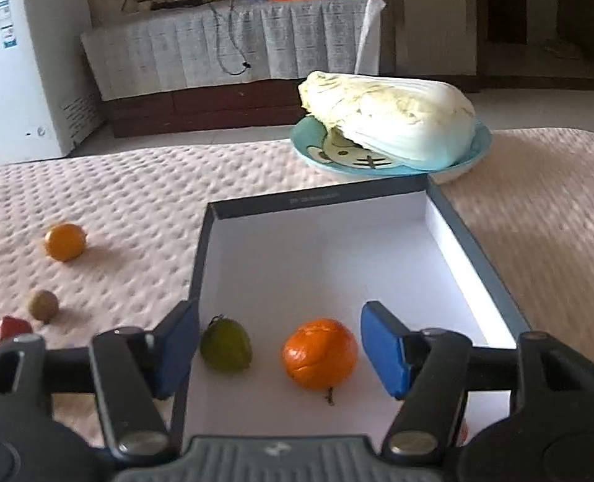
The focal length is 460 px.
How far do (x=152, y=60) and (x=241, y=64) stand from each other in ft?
1.232

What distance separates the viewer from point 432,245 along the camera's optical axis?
1.109 ft

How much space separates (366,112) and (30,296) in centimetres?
33.7

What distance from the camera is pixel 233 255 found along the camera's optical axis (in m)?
0.348

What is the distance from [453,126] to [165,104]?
1.630 meters

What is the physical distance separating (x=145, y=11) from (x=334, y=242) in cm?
203.3

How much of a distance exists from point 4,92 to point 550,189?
1933mm

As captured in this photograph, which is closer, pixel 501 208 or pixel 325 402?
pixel 325 402

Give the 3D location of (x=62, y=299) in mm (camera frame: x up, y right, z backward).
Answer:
(-49, -183, -327)

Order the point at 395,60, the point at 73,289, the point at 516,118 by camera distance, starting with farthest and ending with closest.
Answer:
1. the point at 395,60
2. the point at 516,118
3. the point at 73,289

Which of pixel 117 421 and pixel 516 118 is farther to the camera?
pixel 516 118

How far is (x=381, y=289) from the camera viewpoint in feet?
1.003

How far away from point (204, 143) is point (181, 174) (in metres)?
1.351

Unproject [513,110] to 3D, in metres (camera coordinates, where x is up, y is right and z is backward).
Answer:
(0.568, 0.983, -1.850)

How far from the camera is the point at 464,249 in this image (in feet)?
0.939

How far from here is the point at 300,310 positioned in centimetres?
29.7

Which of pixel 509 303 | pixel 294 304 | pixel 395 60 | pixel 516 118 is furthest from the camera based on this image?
pixel 395 60

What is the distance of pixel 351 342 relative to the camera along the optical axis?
23.6 cm

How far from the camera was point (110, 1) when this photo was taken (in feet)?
6.213

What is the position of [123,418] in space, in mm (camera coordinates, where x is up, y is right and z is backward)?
(-28, -26, -63)

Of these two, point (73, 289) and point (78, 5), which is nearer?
point (73, 289)

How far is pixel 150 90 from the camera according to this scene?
1770 millimetres

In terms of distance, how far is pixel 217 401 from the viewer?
0.240 metres
